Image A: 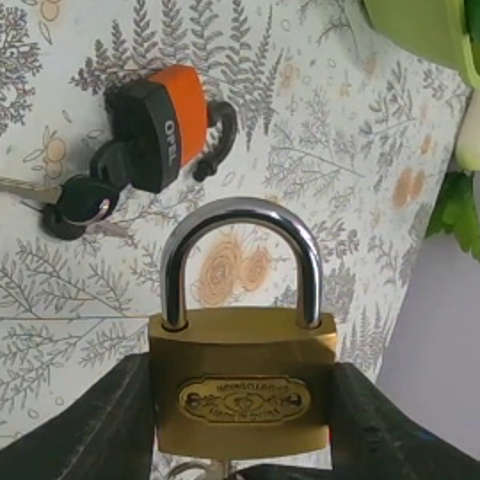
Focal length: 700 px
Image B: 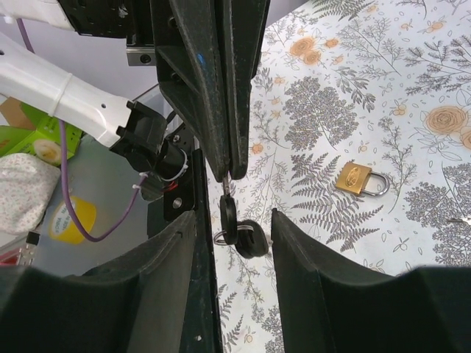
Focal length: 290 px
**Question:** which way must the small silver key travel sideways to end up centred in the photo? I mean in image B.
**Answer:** left

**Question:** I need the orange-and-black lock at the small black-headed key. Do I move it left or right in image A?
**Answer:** left

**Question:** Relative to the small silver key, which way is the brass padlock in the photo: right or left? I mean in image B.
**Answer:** left

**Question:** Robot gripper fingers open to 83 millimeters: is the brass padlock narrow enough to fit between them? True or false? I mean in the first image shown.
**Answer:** true

